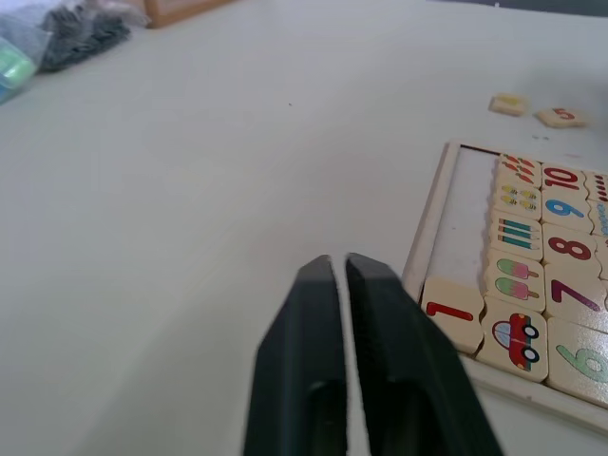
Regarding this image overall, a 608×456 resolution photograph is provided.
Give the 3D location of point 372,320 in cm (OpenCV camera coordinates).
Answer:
(1.3, 1.8, 7.1)

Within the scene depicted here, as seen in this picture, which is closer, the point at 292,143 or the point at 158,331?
the point at 158,331

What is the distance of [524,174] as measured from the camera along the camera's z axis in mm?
255

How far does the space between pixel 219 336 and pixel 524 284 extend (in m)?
0.15

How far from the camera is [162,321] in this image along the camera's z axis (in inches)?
6.58

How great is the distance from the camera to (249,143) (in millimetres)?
284

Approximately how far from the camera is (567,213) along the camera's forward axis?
226 millimetres

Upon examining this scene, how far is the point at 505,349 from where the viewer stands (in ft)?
0.52

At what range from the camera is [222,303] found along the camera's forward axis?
0.17m

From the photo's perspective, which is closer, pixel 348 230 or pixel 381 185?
pixel 348 230

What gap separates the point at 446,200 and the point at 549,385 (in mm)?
120

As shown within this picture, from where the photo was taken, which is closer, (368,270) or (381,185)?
(368,270)

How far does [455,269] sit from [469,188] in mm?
78

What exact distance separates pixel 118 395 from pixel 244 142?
0.20 meters

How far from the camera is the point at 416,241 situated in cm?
20.9

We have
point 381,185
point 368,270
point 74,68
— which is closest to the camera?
point 368,270

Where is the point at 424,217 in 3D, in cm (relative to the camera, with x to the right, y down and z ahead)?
(7.2, -0.6, 22.5)

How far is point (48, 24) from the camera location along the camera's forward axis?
39.7 cm

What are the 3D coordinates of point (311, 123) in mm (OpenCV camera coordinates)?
(5, -86, 310)

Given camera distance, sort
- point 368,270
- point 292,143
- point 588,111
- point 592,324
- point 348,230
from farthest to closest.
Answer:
point 588,111 > point 292,143 > point 348,230 > point 592,324 > point 368,270

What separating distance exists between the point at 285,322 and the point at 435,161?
23.3 centimetres

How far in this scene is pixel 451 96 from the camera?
14.12 inches

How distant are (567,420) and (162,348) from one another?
6.39 inches
